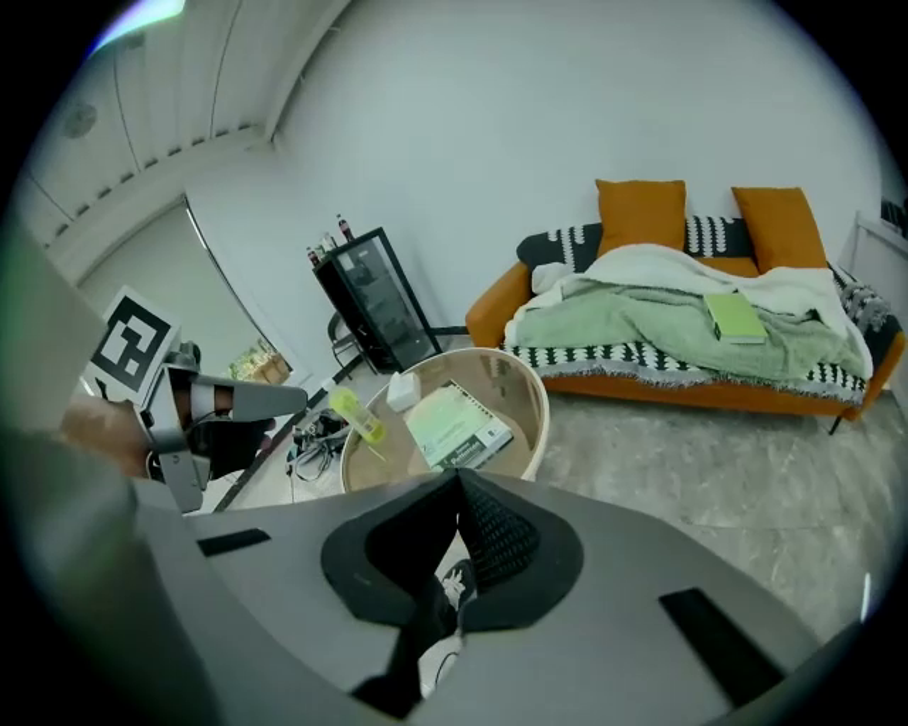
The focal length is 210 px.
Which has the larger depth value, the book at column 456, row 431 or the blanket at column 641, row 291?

The blanket sits farther back.

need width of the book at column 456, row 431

Somewhere near 17cm.

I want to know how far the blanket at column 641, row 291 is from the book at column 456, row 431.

81cm or so.

